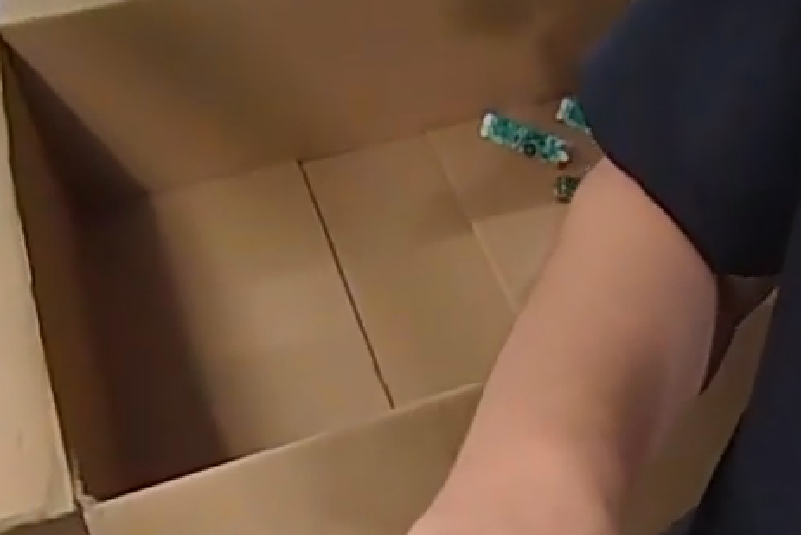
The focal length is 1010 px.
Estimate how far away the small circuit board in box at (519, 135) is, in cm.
107.4
